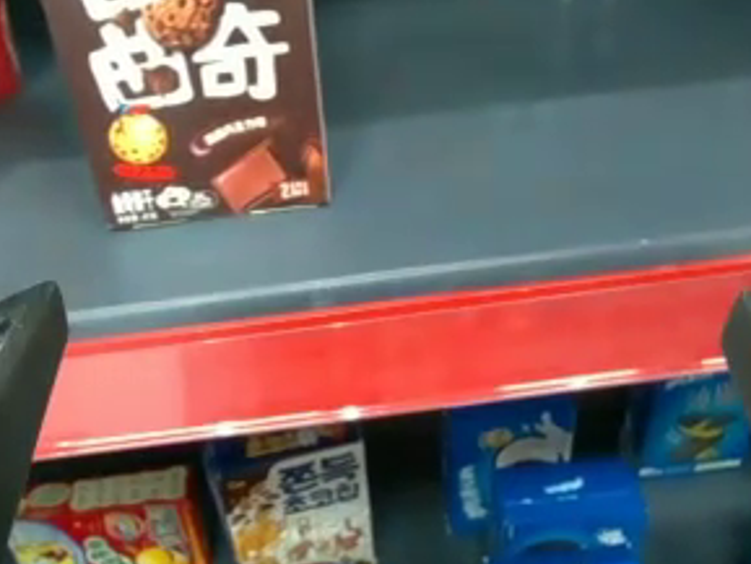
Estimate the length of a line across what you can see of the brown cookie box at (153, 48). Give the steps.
Real size: about 8.6 cm
Edge pixels: (62, 59), (312, 29)
Apparent size = sqrt((312 - 62)^2 + (59 - 29)^2) = 252 px
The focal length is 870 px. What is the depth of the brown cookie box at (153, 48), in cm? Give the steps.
Distance from the camera = focal length * real size / apparent size = 870 * 8.6 / 252 = 29.7 cm
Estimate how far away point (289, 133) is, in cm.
32.3
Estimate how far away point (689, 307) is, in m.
0.312
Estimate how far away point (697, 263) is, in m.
0.311
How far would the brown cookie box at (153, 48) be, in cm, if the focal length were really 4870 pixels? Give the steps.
Distance from the camera = focal length * real size / apparent size = 4870 * 8.6 / 252 = 166.2 cm
